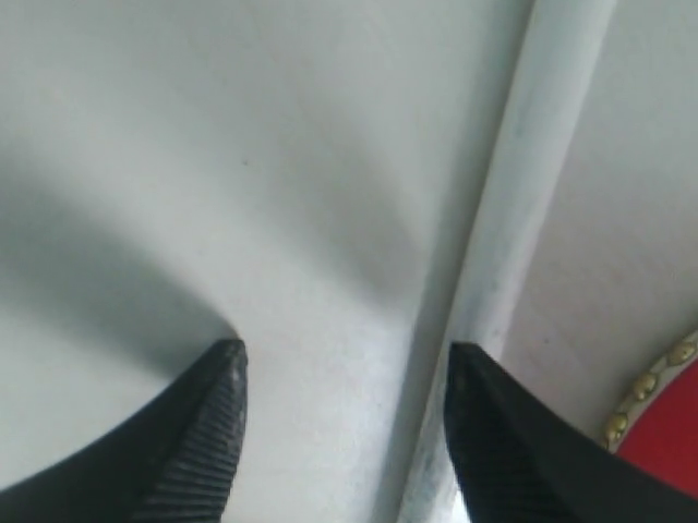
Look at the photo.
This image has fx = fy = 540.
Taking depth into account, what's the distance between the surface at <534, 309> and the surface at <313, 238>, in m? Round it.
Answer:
approx. 0.07 m
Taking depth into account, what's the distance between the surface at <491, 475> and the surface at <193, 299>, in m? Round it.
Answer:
approx. 0.07 m
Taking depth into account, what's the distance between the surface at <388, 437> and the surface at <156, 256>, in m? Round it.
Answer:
approx. 0.08 m
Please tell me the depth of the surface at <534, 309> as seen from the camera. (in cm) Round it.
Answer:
approx. 14 cm
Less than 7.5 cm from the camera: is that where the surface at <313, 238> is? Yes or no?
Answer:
no
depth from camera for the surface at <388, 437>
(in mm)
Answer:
approx. 147 mm
